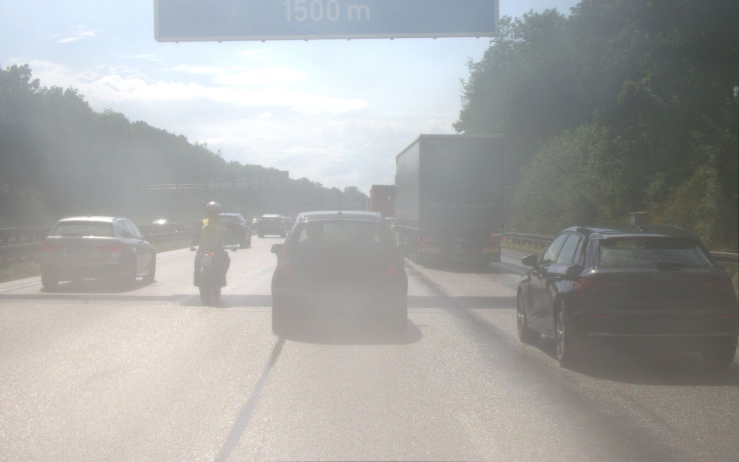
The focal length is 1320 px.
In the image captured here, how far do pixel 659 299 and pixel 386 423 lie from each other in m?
3.88

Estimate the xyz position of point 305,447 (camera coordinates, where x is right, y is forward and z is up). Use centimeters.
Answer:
(-42, 882, -147)

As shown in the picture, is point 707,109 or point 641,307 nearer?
point 641,307

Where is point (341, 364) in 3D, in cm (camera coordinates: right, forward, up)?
(-26, 1364, -142)

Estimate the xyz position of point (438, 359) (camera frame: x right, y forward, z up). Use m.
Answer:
(0.76, 14.10, -1.41)

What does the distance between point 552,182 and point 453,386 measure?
2589 inches

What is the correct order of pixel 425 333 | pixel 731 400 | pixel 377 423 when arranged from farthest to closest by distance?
pixel 425 333, pixel 731 400, pixel 377 423

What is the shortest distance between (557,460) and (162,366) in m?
5.99

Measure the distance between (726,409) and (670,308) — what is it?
213 centimetres

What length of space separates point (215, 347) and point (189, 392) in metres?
3.83

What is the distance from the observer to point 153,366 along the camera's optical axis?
13317mm

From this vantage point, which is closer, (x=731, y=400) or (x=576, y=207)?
(x=731, y=400)

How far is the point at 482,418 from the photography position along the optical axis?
395 inches

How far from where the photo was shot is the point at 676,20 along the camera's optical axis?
3975 cm

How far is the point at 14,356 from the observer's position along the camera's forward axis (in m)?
14.1

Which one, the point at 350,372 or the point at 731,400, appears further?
the point at 350,372

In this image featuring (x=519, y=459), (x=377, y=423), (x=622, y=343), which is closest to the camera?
(x=519, y=459)

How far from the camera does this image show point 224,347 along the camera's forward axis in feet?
49.8

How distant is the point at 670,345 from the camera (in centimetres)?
1244

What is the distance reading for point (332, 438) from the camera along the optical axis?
9048 millimetres

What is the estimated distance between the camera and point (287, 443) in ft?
28.9

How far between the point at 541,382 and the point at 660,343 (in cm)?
117

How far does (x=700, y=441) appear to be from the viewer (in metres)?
9.10
